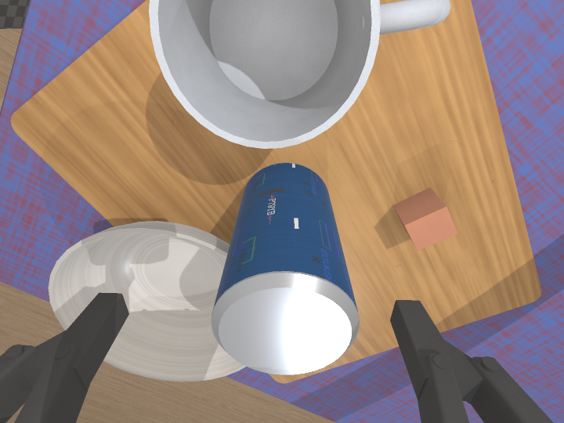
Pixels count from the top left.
[request] If you measured straight from the block at [425, 218] to the mug at [275, 60] with a ruler, what would you get? A rough figure will do.
[reply] 143 millimeters
[request] If you measured straight from the can at [285, 277] to the bowl at [153, 294] with a ruler, what would you get? A rough figure will do.
[reply] 212 millimeters
[request] If you measured straight from pixel [205, 331] to pixel [293, 203] with a ruler, what would you get? A rough figure will do.
[reply] 188 millimeters
